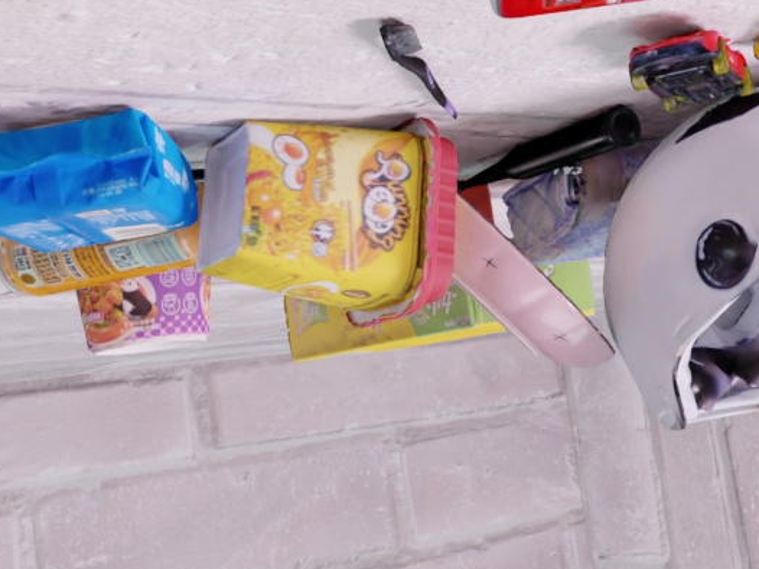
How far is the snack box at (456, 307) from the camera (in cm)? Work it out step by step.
Edge pixels: (286, 331), (594, 291)
True span across the line of sight ≈ 25.5 cm
Span in the image = √((594 - 286)² + (331 - 291)²) = 311 px
Focal length ≈ 1320 px
Depth = focal length · true span / span in the image = 1320 · 25.5 / 311 = 108.2 cm
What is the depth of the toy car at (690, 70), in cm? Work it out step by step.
Edge pixels: (632, 85), (744, 56)
True span across the line of sight ≈ 5.9 cm
Span in the image = √((744 - 632)² + (85 - 56)²) = 116 px
Depth = focal length · true span / span in the image = 1320 · 5.9 / 116 = 67.1 cm
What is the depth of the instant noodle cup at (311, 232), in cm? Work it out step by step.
Edge pixels: (201, 221), (455, 221)
True span across the line of sight ≈ 14.7 cm
Span in the image = 455 - 201 = 254 px
Depth = focal length · true span / span in the image = 1320 · 14.7 / 254 = 76.4 cm
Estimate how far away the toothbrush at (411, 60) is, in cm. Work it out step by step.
Edge pixels: (399, 19), (449, 116)
True span across the line of sight ≈ 5.5 cm
Span in the image = √((449 - 399)² + (116 - 19)²) = 109 px
Depth = focal length · true span / span in the image = 1320 · 5.5 / 109 = 66.6 cm
